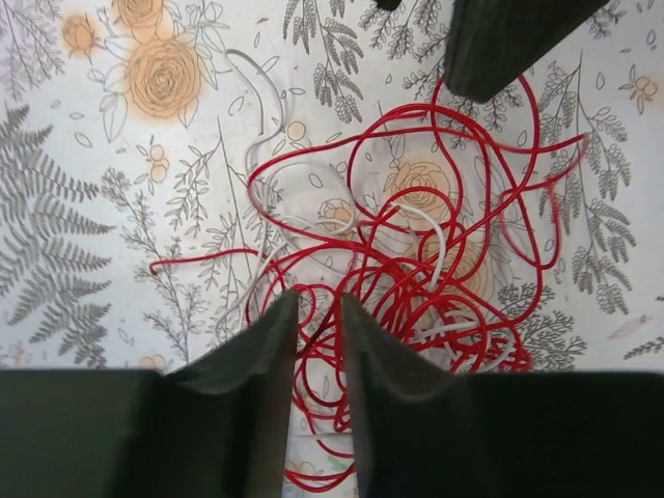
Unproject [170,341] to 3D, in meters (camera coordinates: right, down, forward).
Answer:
(-0.082, 0.048, 0.218)

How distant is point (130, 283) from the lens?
22.1cm

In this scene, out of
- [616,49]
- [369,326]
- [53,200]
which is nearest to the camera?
[369,326]

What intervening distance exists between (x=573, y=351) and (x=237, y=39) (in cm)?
21.3

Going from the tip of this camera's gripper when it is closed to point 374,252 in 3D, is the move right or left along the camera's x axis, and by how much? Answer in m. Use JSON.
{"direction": "right", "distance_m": 0.025}

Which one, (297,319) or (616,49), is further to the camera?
(616,49)

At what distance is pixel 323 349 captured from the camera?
7.89 inches

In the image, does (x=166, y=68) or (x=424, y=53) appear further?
(x=166, y=68)

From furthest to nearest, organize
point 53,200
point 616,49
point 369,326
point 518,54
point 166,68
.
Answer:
point 53,200, point 166,68, point 616,49, point 369,326, point 518,54

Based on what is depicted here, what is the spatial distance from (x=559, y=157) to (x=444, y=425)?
176mm

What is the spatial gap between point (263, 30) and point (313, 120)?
0.166 feet

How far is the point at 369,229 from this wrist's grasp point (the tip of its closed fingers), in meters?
0.056

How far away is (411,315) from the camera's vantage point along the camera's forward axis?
0.180 meters

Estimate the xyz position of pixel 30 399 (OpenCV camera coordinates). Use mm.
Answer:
(-24, 12, 32)

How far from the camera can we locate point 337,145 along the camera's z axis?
0.191m

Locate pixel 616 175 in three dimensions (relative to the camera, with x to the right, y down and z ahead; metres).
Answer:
(0.123, -0.032, 0.168)

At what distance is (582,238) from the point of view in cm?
17.3

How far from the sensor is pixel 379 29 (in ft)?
0.601

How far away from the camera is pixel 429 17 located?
0.178 m

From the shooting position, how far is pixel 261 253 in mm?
201

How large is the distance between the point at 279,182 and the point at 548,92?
12.5 cm

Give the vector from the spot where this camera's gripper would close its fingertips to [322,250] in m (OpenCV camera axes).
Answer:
(0.001, -0.019, 0.048)

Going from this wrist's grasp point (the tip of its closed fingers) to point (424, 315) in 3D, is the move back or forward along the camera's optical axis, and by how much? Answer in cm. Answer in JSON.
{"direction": "forward", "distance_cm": 3.5}

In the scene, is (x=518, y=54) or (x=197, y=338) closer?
(x=518, y=54)

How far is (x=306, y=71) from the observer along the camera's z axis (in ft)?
0.629

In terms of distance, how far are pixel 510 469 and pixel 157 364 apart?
0.223 metres
